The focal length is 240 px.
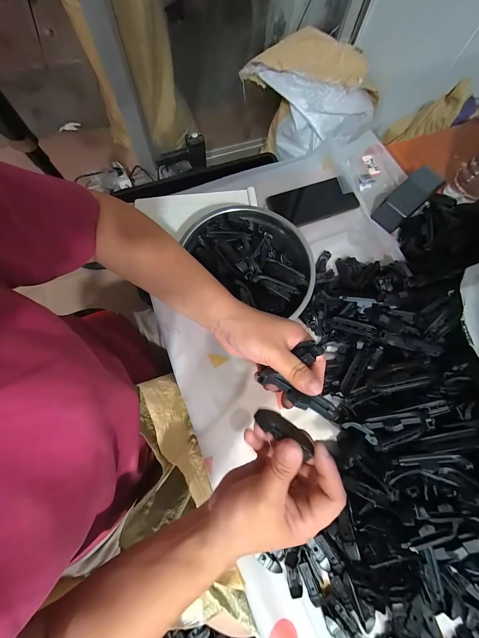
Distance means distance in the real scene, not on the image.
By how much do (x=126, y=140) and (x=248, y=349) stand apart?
1362 millimetres

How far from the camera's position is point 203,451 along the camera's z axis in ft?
1.092

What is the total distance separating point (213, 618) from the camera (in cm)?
36.5

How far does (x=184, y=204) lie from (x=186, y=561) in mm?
485

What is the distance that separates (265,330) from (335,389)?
0.216m

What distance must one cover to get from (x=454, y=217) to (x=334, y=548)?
58.4 centimetres

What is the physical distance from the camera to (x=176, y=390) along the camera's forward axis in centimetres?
37.6

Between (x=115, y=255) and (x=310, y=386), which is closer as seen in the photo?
(x=310, y=386)

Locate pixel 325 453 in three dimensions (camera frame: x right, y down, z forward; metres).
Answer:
(0.067, 0.106, 0.191)

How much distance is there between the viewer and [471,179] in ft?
1.470

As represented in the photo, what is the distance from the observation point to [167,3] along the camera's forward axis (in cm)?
140.3

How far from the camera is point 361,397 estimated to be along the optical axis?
333 millimetres

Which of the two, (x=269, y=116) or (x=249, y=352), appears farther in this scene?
(x=269, y=116)

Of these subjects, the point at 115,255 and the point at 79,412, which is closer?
the point at 79,412

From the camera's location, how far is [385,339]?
34.1cm

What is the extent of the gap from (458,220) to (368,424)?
434 millimetres

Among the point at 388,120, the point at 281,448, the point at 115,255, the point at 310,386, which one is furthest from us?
the point at 388,120

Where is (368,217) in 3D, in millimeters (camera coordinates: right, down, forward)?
(248, -195, 467)

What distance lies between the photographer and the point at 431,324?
1.014ft

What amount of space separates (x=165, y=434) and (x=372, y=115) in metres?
1.197

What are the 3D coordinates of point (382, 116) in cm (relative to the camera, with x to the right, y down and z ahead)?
(50.8, -72.2, 86.7)

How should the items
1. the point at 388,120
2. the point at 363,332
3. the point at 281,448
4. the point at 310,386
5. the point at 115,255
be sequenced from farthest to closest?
the point at 388,120
the point at 363,332
the point at 115,255
the point at 310,386
the point at 281,448

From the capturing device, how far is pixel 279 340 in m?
0.222
